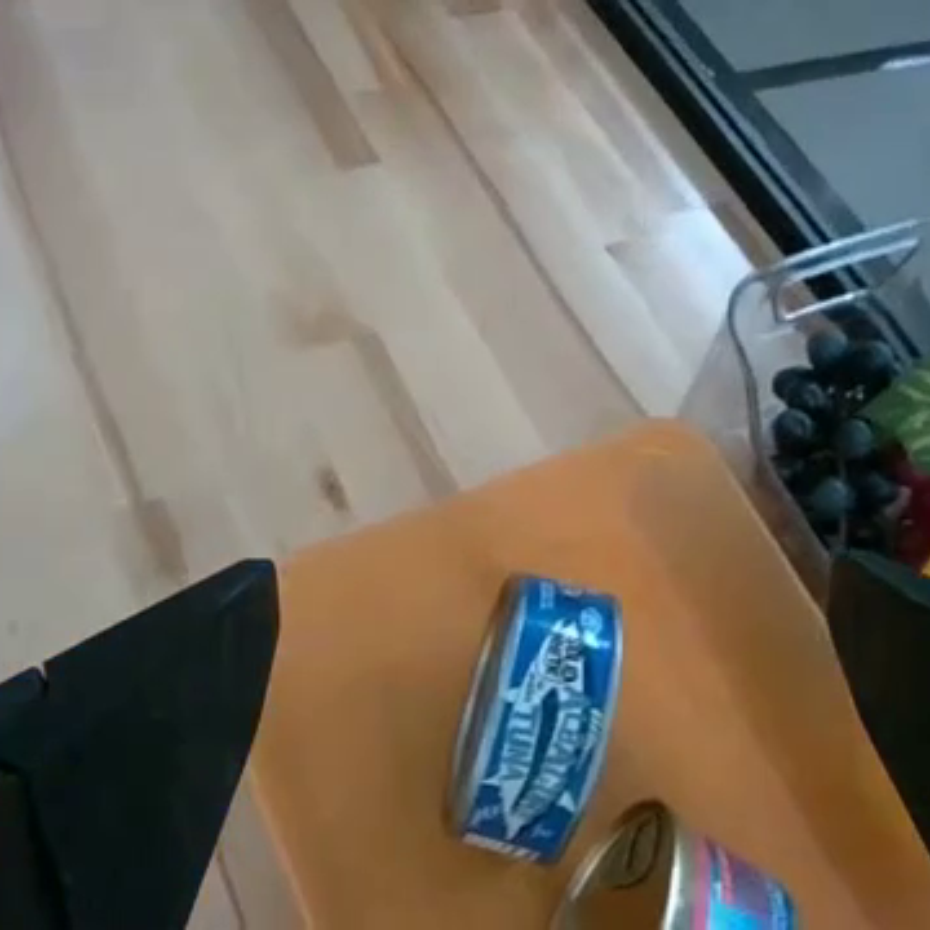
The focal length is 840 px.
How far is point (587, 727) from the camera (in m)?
0.227
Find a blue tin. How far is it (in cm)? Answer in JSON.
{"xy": [530, 750], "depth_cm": 22.5}
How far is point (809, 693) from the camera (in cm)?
29.4
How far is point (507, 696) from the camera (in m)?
0.227
